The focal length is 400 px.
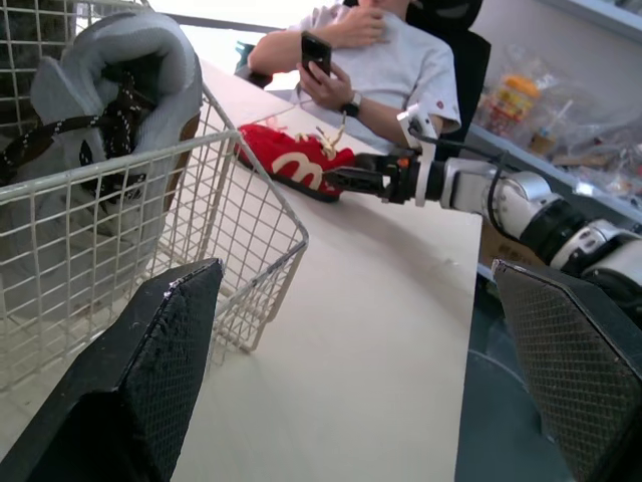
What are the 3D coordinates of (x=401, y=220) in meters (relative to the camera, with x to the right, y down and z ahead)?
(0.111, -0.028, 0.553)

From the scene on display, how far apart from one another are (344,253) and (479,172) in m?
0.179

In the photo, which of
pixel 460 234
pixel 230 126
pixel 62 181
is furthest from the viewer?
pixel 460 234

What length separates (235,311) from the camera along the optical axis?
11.32 inches

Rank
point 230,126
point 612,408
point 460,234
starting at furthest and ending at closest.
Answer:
point 460,234
point 230,126
point 612,408

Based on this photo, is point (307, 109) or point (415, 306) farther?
point (307, 109)

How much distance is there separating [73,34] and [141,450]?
20.3 cm

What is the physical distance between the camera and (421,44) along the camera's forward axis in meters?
1.078

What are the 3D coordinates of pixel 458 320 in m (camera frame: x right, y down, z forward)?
(0.143, 0.084, 0.415)

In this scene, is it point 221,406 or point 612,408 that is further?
point 221,406

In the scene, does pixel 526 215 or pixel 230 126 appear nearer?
pixel 230 126

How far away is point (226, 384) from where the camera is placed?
0.872ft

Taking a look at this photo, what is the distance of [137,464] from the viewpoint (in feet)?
0.202

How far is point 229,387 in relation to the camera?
265 mm

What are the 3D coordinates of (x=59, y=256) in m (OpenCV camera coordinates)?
(-0.122, 0.007, 0.184)

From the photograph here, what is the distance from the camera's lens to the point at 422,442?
0.934ft

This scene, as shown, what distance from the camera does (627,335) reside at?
0.063 m

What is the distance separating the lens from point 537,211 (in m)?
0.399

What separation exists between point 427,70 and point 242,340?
1.016m

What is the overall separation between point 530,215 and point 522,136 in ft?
3.961

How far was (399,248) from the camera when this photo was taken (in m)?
0.490

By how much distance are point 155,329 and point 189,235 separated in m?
0.237

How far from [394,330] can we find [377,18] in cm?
87.8
